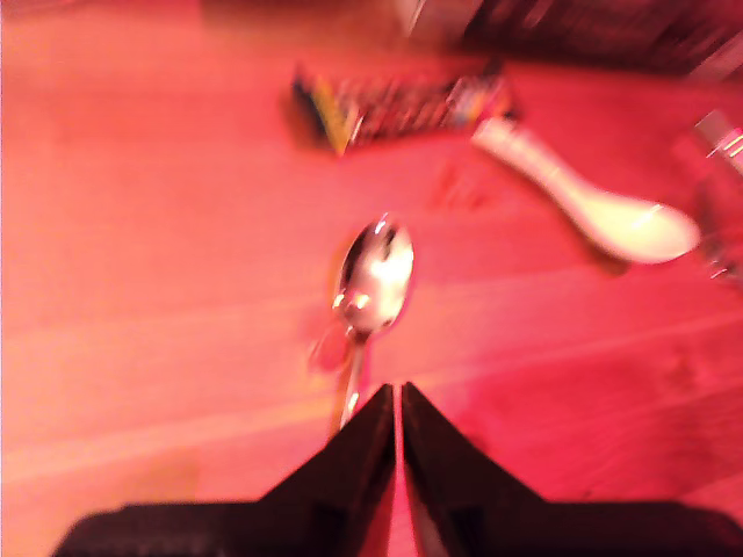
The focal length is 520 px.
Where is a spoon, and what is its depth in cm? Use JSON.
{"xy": [641, 231], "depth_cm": 33.5}
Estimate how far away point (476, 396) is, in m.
0.285
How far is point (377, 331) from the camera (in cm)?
28.0
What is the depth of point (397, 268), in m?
0.280
